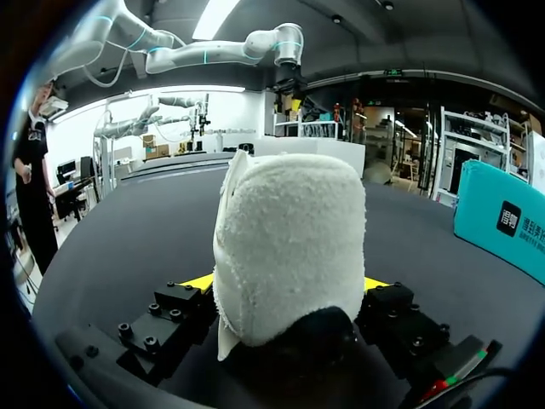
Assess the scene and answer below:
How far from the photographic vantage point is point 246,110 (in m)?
4.25

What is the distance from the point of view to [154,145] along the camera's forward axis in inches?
118.39

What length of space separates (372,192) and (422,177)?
2521 mm

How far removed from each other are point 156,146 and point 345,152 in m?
4.12

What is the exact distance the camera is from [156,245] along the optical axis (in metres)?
0.20

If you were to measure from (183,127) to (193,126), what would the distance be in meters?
2.06

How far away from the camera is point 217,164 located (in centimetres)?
113.6

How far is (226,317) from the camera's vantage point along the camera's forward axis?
0.06 metres

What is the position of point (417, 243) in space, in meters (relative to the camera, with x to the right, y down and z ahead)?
(0.210, 0.053, 0.224)

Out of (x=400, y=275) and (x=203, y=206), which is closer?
(x=400, y=275)

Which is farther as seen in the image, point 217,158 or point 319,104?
point 319,104

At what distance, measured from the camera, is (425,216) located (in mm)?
334

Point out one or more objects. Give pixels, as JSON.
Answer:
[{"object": "teal shoebox", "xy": [507, 221]}]

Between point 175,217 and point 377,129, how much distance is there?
4.80 meters

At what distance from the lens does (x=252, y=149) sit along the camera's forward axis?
3.54 m

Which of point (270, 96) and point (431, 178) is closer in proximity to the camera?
point (431, 178)

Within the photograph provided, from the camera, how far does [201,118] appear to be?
4.418ft

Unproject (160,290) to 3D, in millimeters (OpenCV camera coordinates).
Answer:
(-61, 40, 65)
